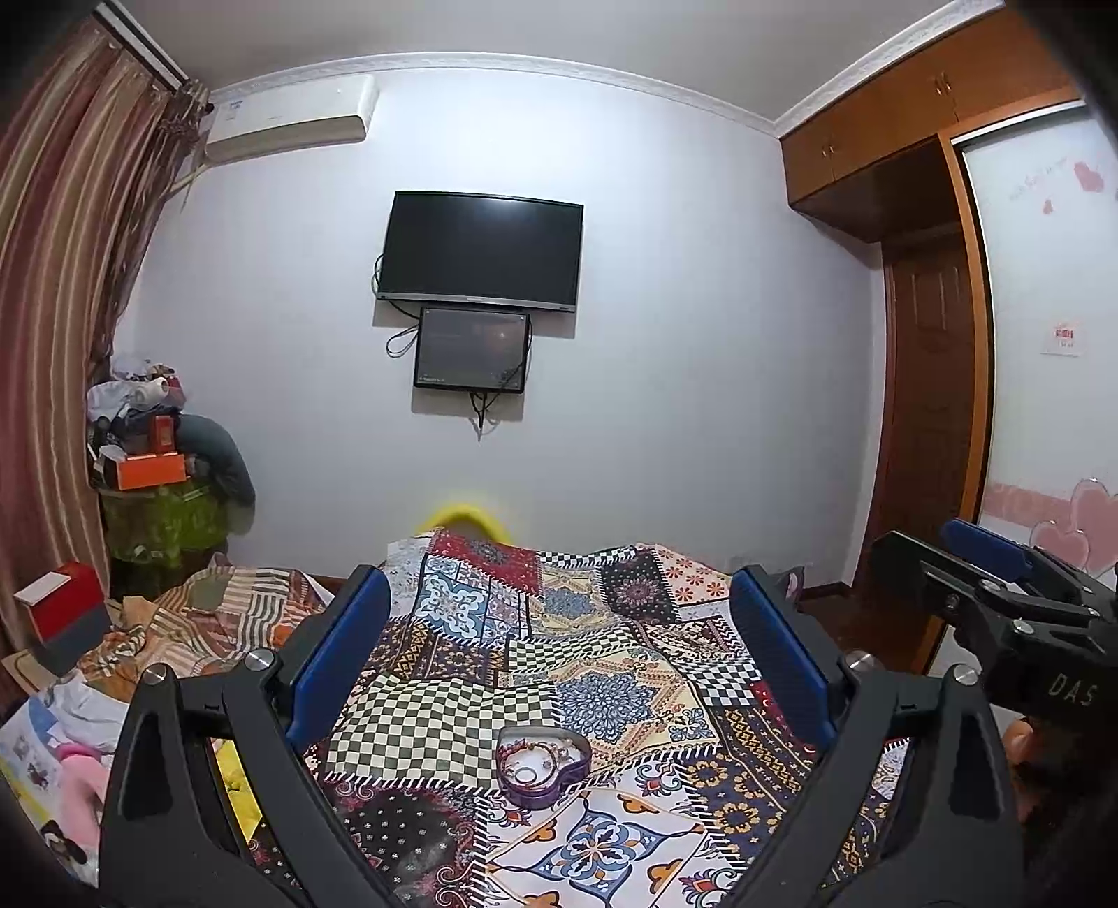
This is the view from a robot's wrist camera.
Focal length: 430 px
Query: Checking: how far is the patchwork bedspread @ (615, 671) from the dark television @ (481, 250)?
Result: 140.4 cm
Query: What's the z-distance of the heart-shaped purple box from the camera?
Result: 34.3 cm
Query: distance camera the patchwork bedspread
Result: 52.8 cm
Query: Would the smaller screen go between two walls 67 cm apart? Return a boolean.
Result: true
